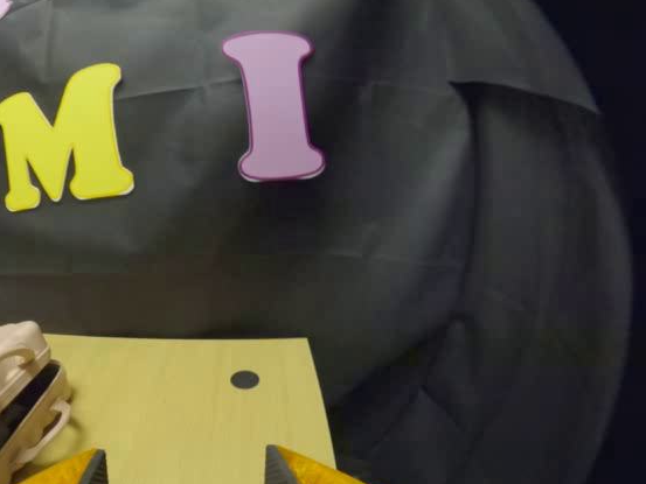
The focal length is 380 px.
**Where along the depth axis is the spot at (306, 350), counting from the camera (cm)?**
That's 79.7 cm.

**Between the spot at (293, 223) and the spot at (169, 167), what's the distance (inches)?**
~10.9 in

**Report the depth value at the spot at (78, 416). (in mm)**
Somewhere near 492 mm.

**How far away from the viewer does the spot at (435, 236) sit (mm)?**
Maybe 851 mm.

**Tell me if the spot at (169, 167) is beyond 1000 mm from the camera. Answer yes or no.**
no

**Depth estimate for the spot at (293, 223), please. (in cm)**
That's 78.6 cm.

